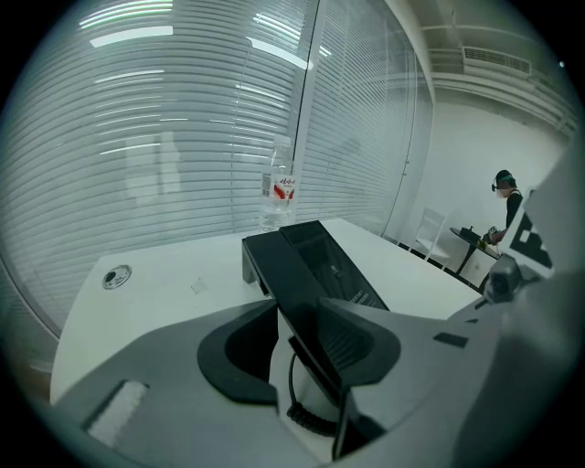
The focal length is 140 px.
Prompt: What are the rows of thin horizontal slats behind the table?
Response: Window blinds

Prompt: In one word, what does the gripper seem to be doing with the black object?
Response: Grasping

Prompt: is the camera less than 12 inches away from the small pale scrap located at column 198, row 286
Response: yep

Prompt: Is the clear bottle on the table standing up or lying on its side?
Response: The clear bottle is standing upright.

